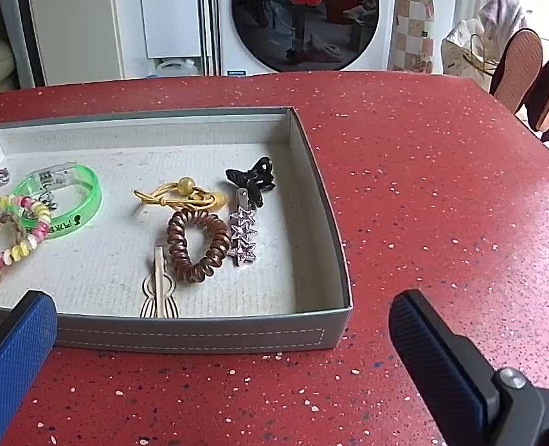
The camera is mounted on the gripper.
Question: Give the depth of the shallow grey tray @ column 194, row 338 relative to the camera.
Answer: 17.9 cm

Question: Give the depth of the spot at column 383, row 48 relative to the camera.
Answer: 124.4 cm

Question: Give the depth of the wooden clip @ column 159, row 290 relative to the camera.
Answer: 21.7 cm

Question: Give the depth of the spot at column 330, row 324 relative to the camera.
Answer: 18.2 cm

